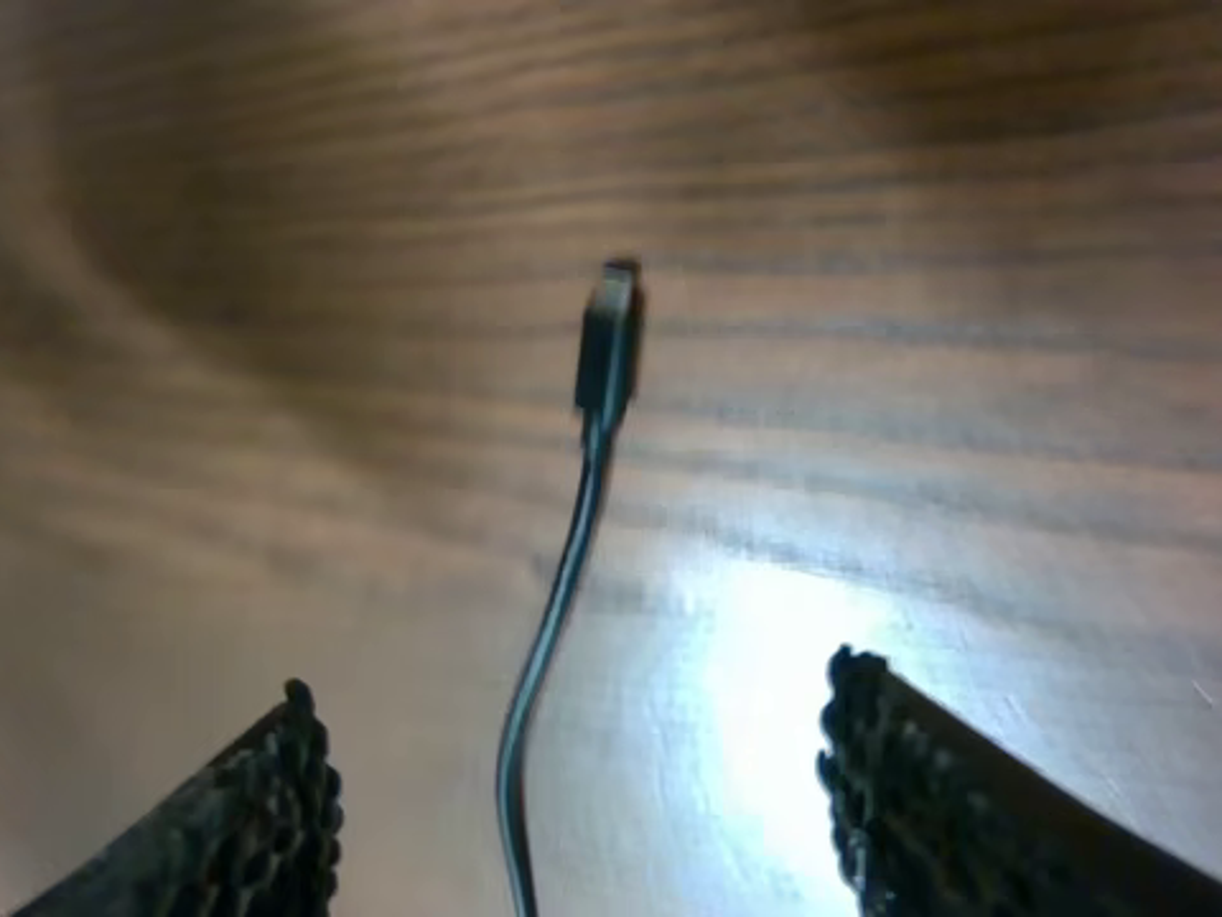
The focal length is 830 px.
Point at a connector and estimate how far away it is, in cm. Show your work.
Position in the image: (614, 317)
Edges: (600, 428), (620, 262)
Apparent size = √((620 - 600)² + (428 - 262)²) = 167 px
Actual size ≈ 3.4 cm
Depth = focal length × actual size / apparent size = 830 × 3.4 / 167 = 16.9 cm
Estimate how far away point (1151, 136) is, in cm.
12.8
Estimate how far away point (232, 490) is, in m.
0.228
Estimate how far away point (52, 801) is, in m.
0.311
